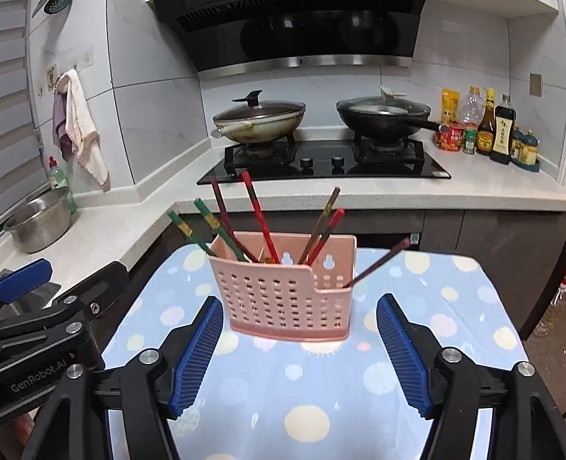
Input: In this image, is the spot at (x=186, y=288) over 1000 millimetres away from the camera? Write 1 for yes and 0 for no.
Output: 0
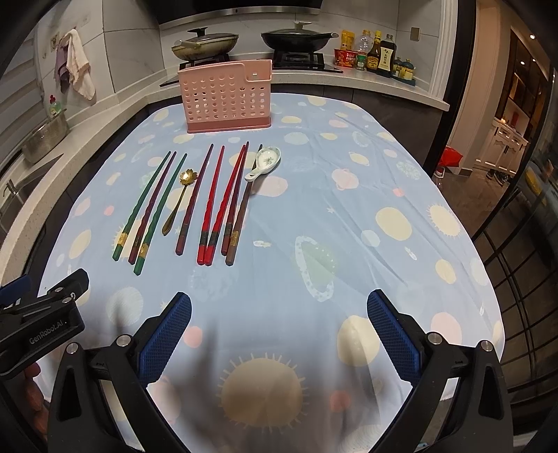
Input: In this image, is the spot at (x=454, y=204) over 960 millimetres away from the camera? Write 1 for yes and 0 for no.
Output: 1
